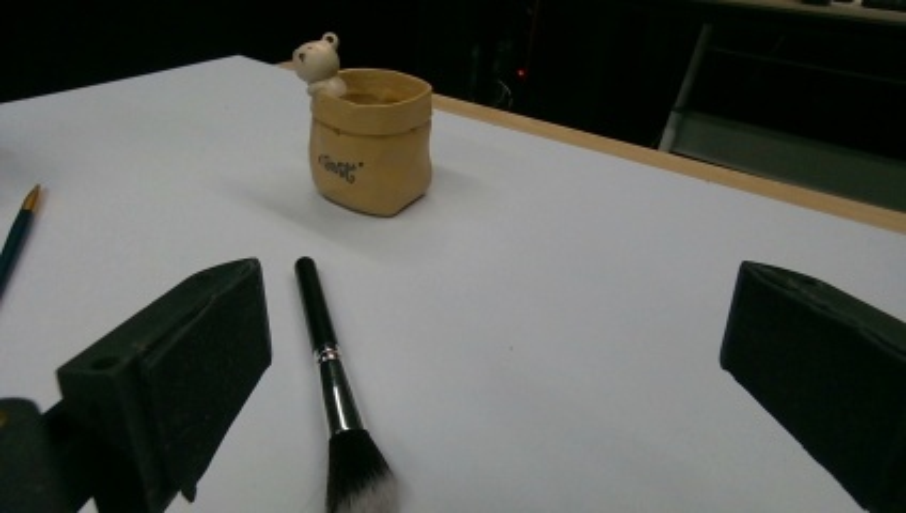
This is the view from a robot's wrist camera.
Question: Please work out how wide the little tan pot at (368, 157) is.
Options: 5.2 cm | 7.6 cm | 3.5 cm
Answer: 7.6 cm

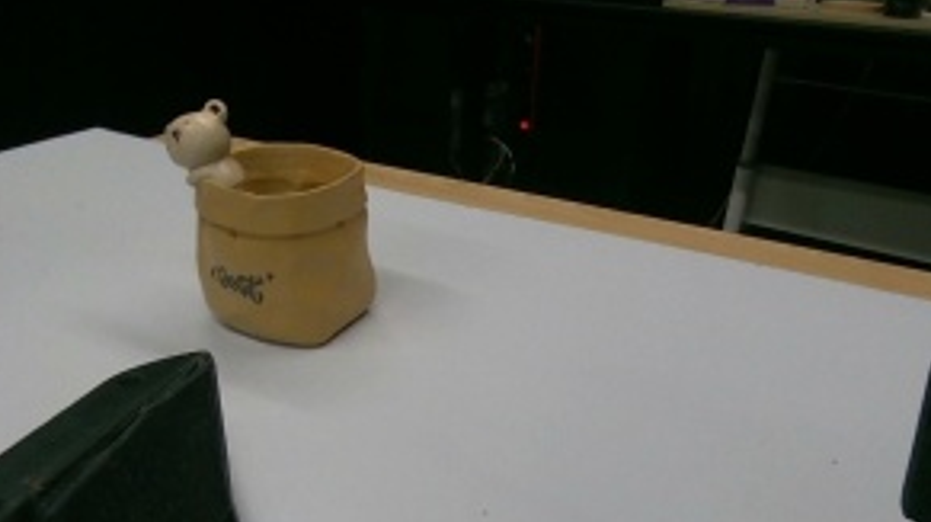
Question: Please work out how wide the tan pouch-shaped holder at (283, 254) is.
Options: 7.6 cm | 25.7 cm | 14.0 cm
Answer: 7.6 cm

